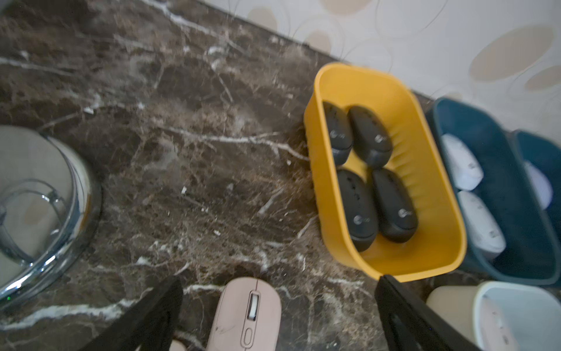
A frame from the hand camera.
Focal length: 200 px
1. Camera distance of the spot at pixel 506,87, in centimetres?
About 41.3 centimetres
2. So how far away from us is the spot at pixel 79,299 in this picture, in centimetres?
About 16.3 centimetres
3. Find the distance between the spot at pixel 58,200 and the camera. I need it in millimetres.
About 166 millimetres
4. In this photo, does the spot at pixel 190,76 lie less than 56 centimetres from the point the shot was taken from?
Yes
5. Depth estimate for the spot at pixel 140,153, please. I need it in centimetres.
About 21.4 centimetres
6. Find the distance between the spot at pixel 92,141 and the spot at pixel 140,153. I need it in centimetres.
About 4.6 centimetres
